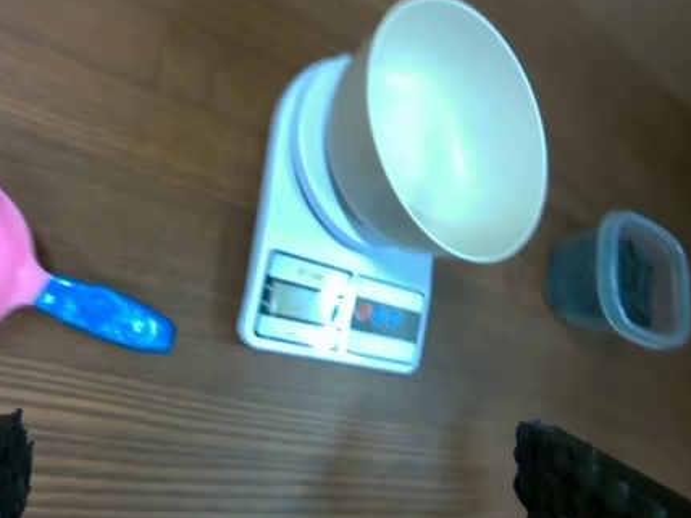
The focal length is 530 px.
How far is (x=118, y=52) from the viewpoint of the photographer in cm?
29.8

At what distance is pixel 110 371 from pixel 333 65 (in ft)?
0.789

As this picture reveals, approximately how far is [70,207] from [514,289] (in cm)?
40.1

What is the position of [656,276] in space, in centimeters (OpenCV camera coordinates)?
(33.1, 1.9, 60.2)

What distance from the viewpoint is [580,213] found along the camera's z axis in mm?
615

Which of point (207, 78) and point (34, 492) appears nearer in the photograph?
point (34, 492)

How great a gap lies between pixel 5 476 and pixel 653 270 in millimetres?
647

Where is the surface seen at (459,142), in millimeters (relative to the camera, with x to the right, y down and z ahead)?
(84, -87, 405)

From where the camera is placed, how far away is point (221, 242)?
1.076 ft

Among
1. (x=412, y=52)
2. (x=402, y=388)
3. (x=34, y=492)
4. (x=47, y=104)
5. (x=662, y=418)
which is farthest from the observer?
(x=662, y=418)

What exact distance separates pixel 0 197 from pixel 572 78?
619 mm

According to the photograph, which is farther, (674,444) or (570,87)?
(674,444)

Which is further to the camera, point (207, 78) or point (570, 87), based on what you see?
point (570, 87)

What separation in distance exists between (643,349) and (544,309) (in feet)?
0.693

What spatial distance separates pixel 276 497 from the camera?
0.333 meters

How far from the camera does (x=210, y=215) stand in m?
0.325

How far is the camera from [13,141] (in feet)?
0.839

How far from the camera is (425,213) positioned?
38.9cm

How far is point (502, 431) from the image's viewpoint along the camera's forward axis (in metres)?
0.485

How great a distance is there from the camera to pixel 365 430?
38.5 cm

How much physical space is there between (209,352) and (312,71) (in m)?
0.200

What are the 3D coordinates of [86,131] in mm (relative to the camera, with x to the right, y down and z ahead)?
(-147, -72, 281)

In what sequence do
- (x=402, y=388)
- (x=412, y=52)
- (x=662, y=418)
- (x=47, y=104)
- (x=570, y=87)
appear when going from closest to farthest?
(x=47, y=104) < (x=412, y=52) < (x=402, y=388) < (x=570, y=87) < (x=662, y=418)
